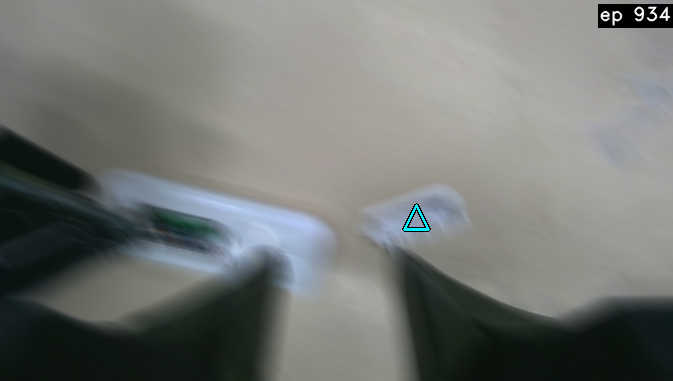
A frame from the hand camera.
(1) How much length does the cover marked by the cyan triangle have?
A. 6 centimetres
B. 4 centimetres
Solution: A. 6 centimetres
